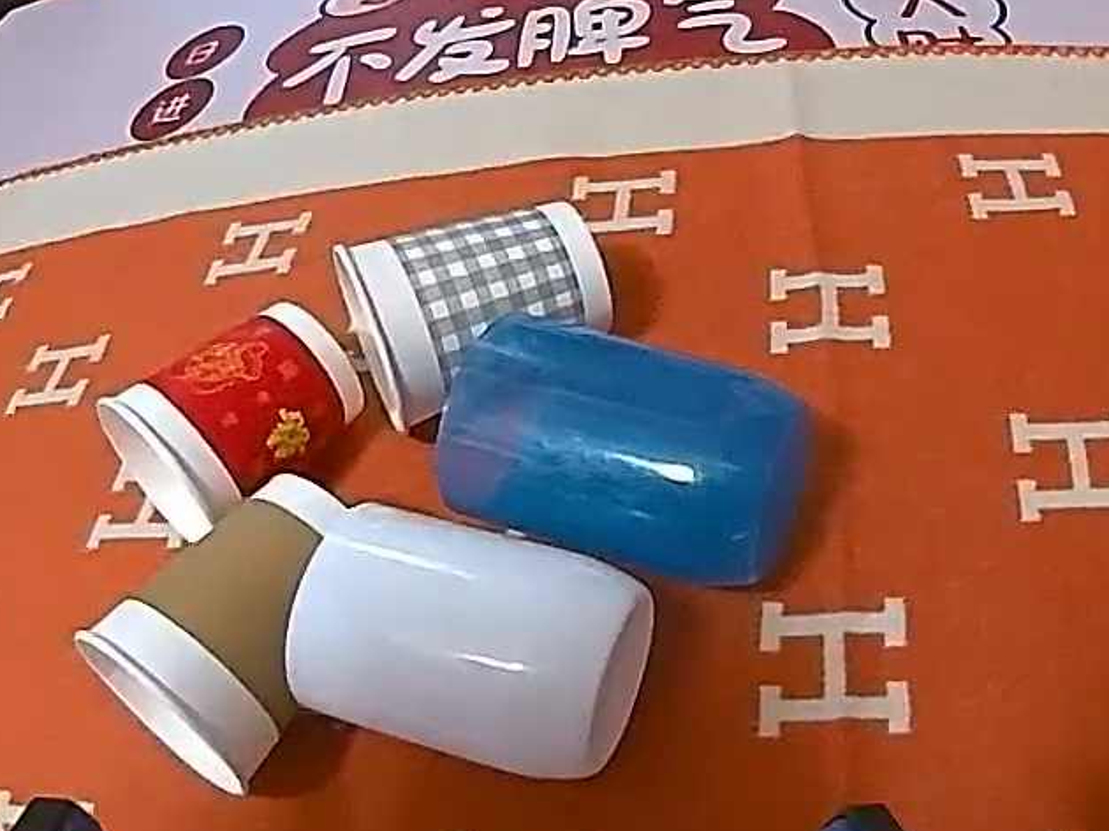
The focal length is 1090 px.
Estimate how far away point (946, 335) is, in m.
0.368
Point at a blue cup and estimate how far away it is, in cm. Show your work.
Location: (601, 444)
Edges: (448, 401), (797, 501)
Apparent span = √((797 − 448)² + (501 − 401)²) = 363 px
Real span ≈ 10.9 cm
Depth = focal length × real span ÷ apparent span = 1090 × 10.9 ÷ 363 = 32.7 cm
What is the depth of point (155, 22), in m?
0.714
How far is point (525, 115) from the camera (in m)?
0.510
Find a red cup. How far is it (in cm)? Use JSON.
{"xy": [257, 397], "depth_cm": 37.0}
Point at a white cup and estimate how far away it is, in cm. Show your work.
Location: (502, 652)
Edges: (296, 593), (637, 690)
Apparent span = √((637 − 296)² + (690 − 593)²) = 355 px
Real span ≈ 10.0 cm
Depth = focal length × real span ÷ apparent span = 1090 × 10.0 ÷ 355 = 30.7 cm
